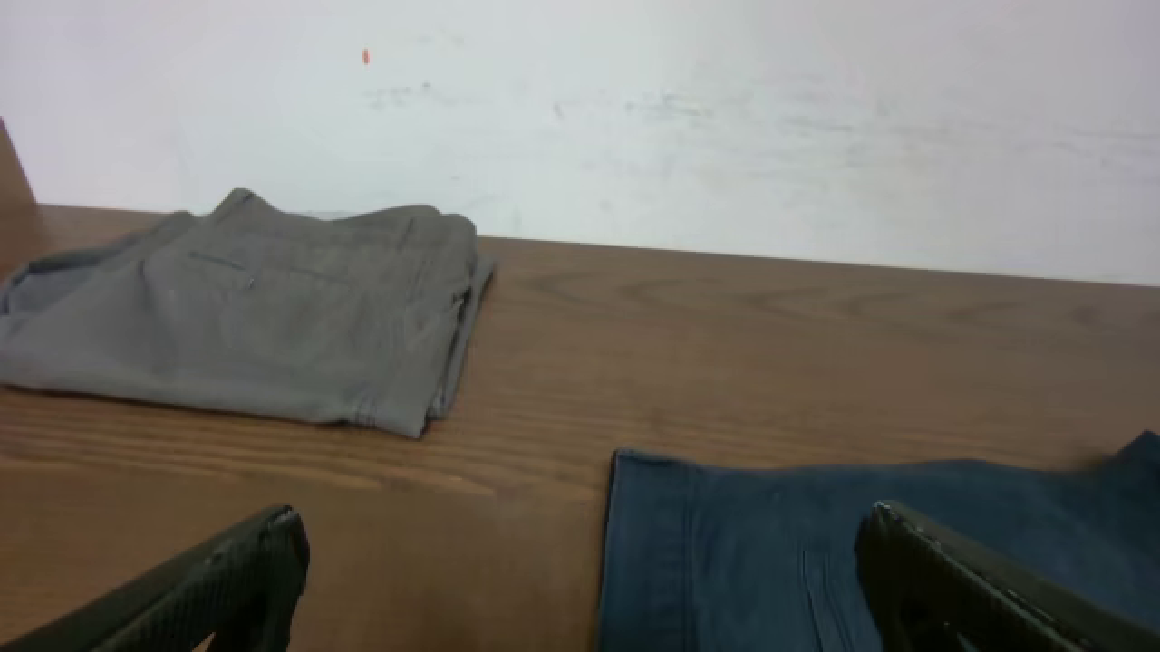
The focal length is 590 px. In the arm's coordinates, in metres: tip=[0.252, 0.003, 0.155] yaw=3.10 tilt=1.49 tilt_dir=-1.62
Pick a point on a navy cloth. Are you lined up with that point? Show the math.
Navy cloth: at (731, 564)
Spot straight below the gripper: below the picture
Offset right in the picture ≈ 0.090 m
Offset up in the picture ≈ 0.125 m
Picture right, in the arm's axes = (cos(yaw), sin(yaw)) = (cos(3.10), sin(3.10)) = (-0.999, 0.042)
Picture up, in the arm's axes = (-sin(yaw), cos(yaw)) = (-0.042, -0.999)
Move = offset right · picture right + offset up · picture up = 0.090 · (-0.999, 0.042) + 0.125 · (-0.042, -0.999) = (-0.095, -0.121) m
Goal = tip + move = (0.252, 0.003) + (-0.095, -0.121) = (0.157, -0.118) m
Distance to move = √((-0.095)² + (-0.121)²) = 0.154 m
Lined up (within 0.02 m)? 0.154 ≥ 0.02, so no
